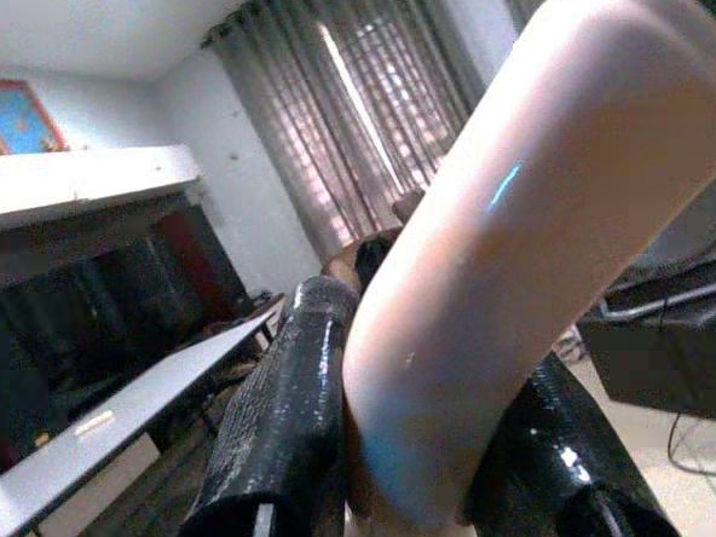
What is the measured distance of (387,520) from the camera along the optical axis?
66 millimetres

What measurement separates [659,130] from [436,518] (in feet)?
0.196

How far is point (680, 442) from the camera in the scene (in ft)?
3.636

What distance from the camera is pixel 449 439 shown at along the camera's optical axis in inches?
2.39

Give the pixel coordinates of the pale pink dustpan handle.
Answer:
[503,237]

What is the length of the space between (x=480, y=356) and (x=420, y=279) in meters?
0.011

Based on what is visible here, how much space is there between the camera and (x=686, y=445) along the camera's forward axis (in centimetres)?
109.1

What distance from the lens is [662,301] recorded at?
1072 mm

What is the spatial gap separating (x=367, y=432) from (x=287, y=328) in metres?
0.020

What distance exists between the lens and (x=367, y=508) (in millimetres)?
65

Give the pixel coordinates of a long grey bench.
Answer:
[117,437]

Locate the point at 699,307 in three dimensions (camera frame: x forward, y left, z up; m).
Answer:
(1.022, -0.724, -0.083)

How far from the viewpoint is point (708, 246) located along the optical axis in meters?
1.061

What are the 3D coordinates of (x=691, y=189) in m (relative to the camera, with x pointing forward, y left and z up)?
(0.067, -0.047, 0.011)

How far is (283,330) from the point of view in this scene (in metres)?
0.073

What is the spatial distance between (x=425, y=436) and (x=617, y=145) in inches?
1.79
